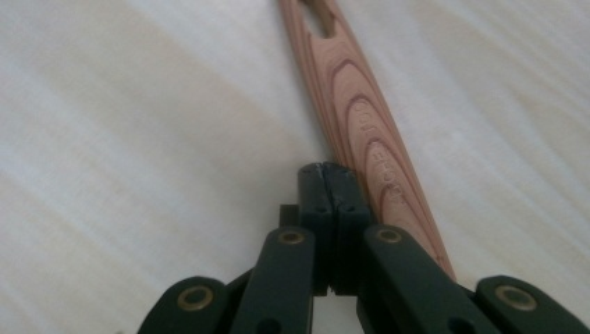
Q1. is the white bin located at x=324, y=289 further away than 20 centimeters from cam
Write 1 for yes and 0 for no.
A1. I can't tell, because I don't see any white bin.

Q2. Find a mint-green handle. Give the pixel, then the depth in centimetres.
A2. I can't find the mint-green handle in this picture.

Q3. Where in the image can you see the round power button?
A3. I can't answer that: there isn't a round power button in the photo.

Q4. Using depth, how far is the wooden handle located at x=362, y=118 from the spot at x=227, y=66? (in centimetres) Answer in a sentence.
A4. As the crow flies, the wooden handle located at x=362, y=118 to the spot at x=227, y=66 is 5.4 centimeters.

